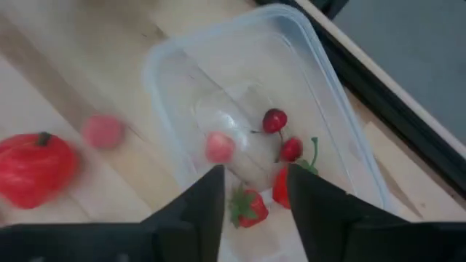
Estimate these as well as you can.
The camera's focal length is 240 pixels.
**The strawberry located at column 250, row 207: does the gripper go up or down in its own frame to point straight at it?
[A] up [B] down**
B

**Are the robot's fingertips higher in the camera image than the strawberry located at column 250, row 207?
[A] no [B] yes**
B

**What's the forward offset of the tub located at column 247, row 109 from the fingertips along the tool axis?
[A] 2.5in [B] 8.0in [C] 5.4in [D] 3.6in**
C

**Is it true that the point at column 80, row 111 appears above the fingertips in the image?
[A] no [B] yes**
B

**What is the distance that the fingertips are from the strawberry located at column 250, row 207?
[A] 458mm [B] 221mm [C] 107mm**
C

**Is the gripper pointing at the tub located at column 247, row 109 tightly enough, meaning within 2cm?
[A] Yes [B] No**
A

